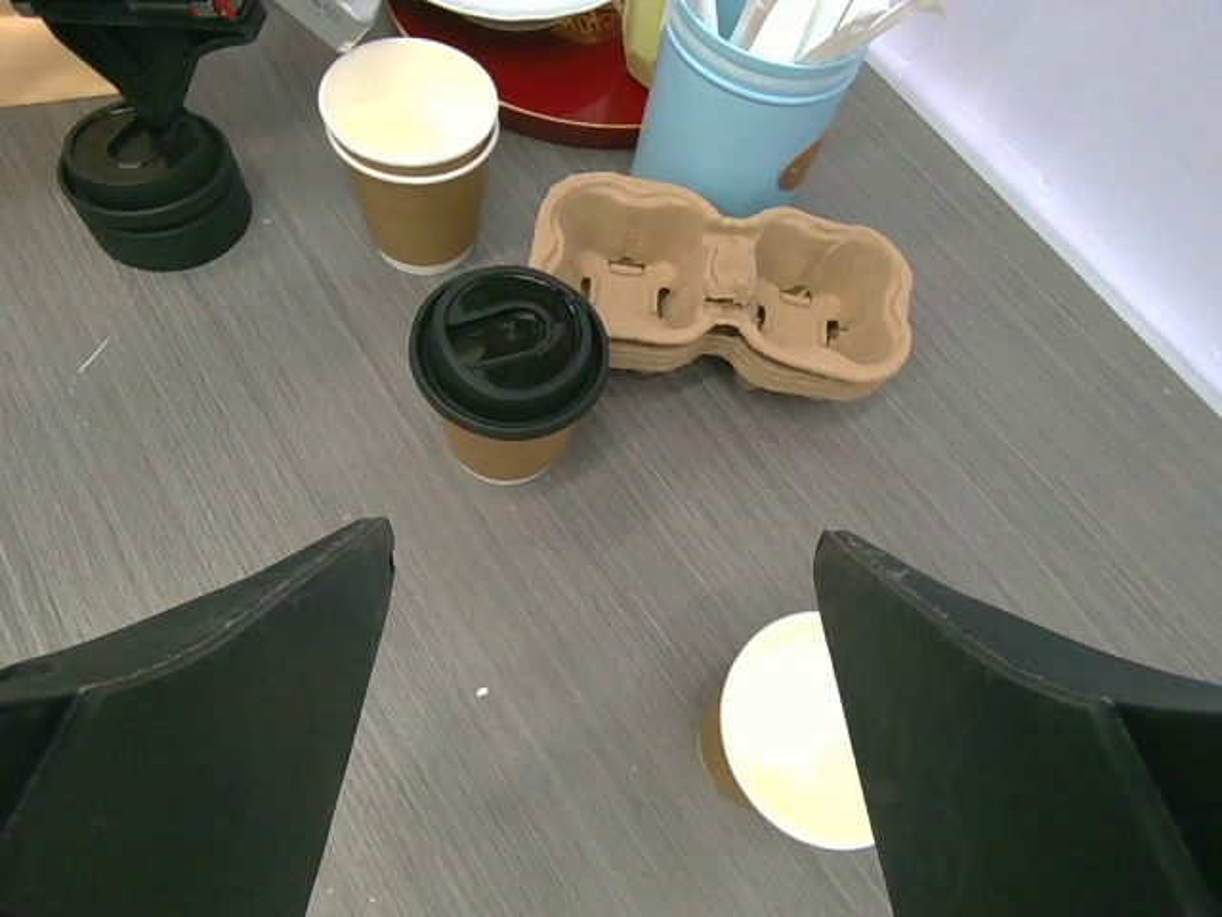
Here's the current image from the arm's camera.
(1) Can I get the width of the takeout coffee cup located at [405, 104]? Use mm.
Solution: Looks like 81 mm.
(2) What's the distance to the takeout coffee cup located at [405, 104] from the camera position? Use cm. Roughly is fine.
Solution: Maybe 37 cm.
